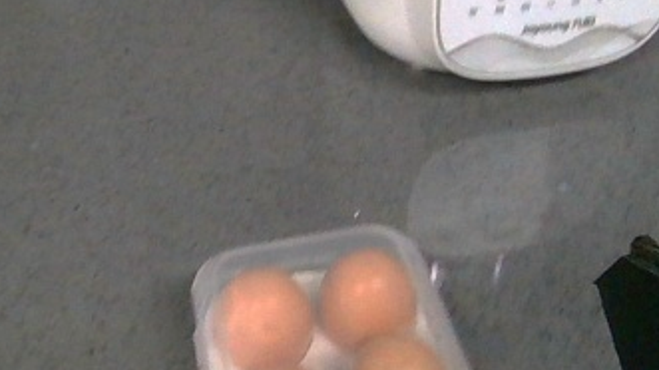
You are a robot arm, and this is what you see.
- Measure the sideways offset of the egg seen at (365, 295) from the jaws. In centimetres, please. Number only. Positive means right.
= 5.3
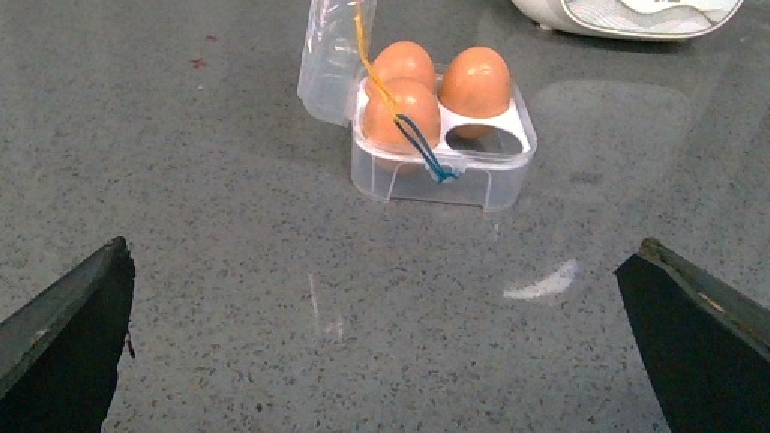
- Measure the sideways offset of the egg seen at (476, 86) from the jaws. In centimetres, please. Number only. Use signs: + is right.
= 7.9
